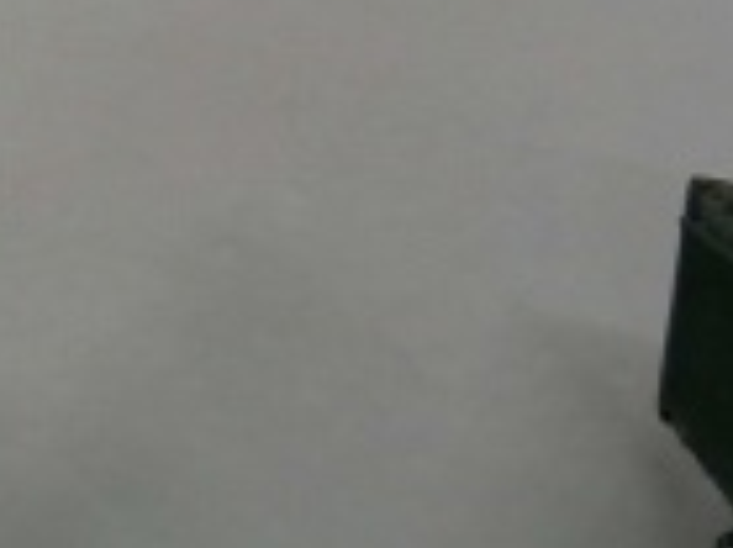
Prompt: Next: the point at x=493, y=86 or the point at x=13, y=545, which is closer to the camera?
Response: point at x=13, y=545

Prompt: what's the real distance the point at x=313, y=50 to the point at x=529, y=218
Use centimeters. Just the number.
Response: 3.3

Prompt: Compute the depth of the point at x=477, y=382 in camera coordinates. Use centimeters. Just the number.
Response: 12.2

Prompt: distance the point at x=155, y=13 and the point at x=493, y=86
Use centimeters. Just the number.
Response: 4.3

